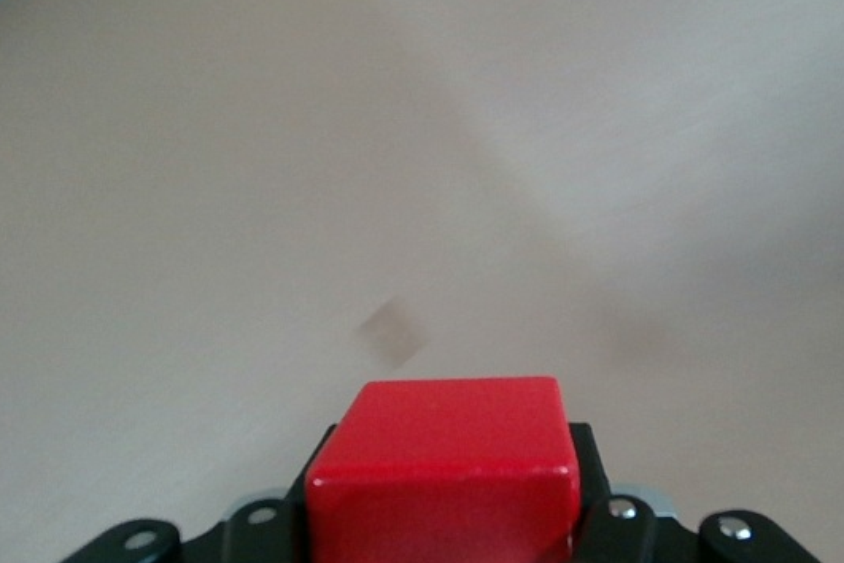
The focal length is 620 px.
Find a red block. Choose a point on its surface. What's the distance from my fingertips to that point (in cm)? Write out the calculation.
Where the fingertips would meet: pixel (460, 454), depth ≈ 16.4 cm
Red block: pixel (442, 484), depth ≈ 11.2 cm
Forward = object depth − fingertip depth = 11.2 − 16.4 = -5.2 cm
Right of the fingertips ≈ 0.0 cm
Down from the fingertips ≈ -1.4 cm
Distance = √(forward² + right² + down²) = √((-5.2)² + 0.0² + (-1.4)²) = 5.4 cm
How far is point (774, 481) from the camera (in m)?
0.296
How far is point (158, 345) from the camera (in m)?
0.316
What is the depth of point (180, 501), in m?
0.307
